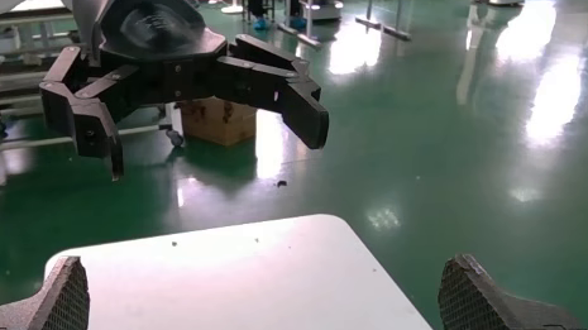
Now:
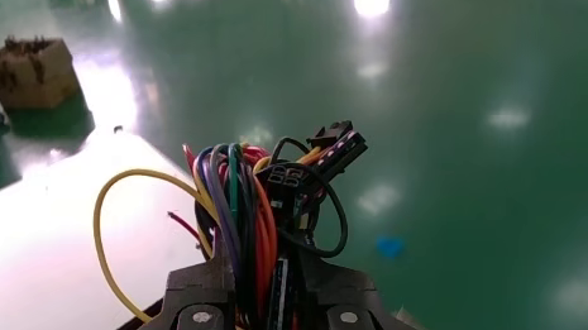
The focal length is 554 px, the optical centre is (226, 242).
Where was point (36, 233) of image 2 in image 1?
[245, 277]
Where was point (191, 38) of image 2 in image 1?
[368, 119]
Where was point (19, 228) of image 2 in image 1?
[231, 267]
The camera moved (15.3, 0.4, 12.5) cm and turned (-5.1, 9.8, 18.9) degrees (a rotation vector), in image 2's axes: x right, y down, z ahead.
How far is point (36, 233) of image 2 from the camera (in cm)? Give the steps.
Match in image 1: (245, 277)
Lens distortion: small
With the camera's turn undone = (245, 277) rotated by (5.1, -9.8, -18.9) degrees = (154, 236)
Parallax in x = 154 - 36 = 118 px
Pixels from centre = 154 - 226 = -72 px
Depth = (focal length · move right - pixels from centre · move ahead) / parallax = (554 · 15.3 - (-72) · 12.5) / 118 = (8476.2 - (-900)) / 118 = 9376.2 / 118 = 79.5 cm
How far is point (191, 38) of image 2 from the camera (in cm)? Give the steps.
Match in image 1: (368, 119)
Lens distortion: small
With the camera's turn undone = (368, 119) rotated by (5.1, -9.8, -18.9) degrees = (219, 46)
Parallax in x = 219 - 191 = 28 px
Pixels from centre = 219 - 226 = -7 px
Depth = (focal length · move right - pixels from centre · move ahead) / parallax = (554 · 15.3 - (-7) · 12.5) / 28 = (8476.2 - (-87.5)) / 28 = 8563.7 / 28 = 305.8 cm
